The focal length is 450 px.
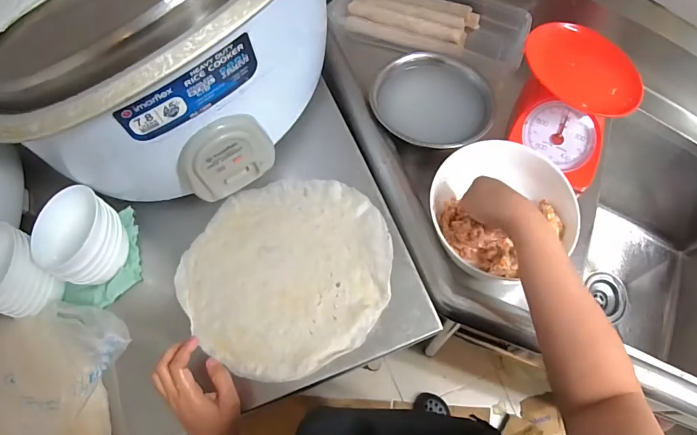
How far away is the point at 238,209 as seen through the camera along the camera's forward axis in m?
0.556

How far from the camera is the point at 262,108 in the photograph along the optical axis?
1.529 feet

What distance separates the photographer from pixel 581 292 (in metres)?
0.358

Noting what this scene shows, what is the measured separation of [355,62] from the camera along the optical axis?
70.9 cm

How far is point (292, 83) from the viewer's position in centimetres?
51.4

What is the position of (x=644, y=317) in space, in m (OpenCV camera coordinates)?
(0.689, 0.201, 0.850)

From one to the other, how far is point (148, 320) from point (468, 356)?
0.953 m

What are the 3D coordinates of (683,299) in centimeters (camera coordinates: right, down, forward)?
(78.5, 15.1, 81.6)

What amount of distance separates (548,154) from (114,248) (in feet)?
1.942

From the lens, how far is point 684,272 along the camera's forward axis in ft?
2.791

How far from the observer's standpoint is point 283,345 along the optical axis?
0.483 metres

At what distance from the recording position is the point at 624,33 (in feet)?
2.239

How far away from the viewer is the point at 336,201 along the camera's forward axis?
0.549 metres

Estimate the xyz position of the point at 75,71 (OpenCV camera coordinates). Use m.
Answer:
(-0.230, -0.136, 0.314)
